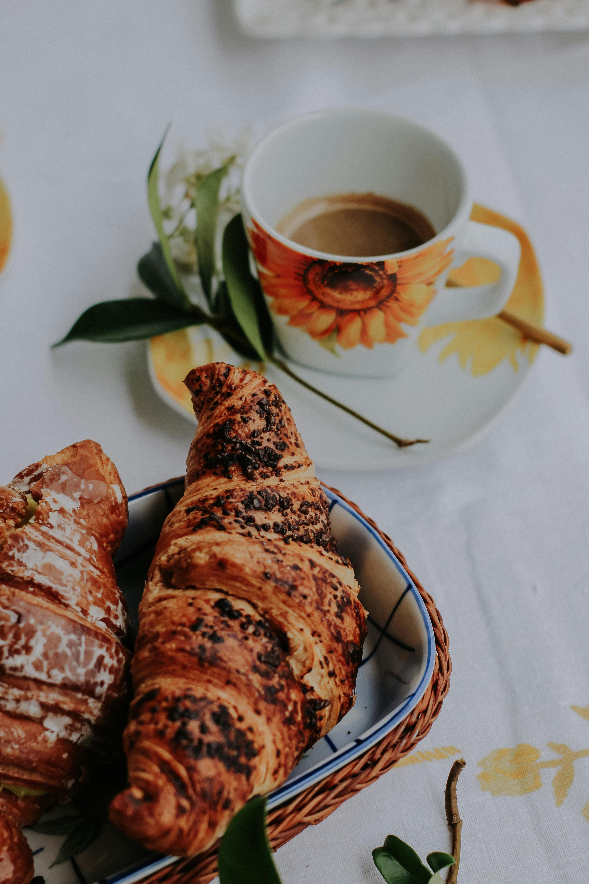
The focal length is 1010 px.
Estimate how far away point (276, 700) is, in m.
0.268
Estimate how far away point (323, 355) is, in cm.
39.3
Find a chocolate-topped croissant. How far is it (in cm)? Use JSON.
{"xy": [238, 624], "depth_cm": 27.2}
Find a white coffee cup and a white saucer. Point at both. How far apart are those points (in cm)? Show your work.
White coffee cup: pixel (373, 285), depth ≈ 36.4 cm
White saucer: pixel (403, 401), depth ≈ 39.0 cm
Offset in the image plane ≈ 4.3 cm
Depth offset = 39.0 - 36.4 = 2.6 cm
Total distance = sqrt(offset in the image plane^2 + depth offset^2) = sqrt(4.3^2 + 2.6^2) = 5.0 cm
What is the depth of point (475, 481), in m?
0.379
